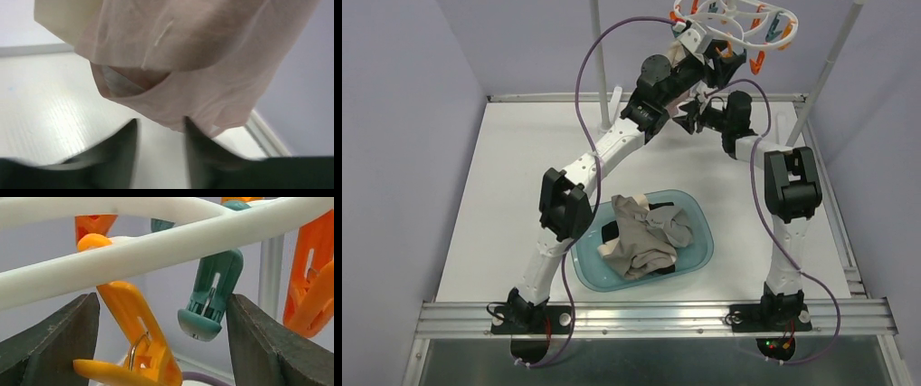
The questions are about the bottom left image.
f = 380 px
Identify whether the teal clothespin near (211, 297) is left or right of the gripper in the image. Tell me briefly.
The teal clothespin near (211, 297) is positioned to the gripper's right.
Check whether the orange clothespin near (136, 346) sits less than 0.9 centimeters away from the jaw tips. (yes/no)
no
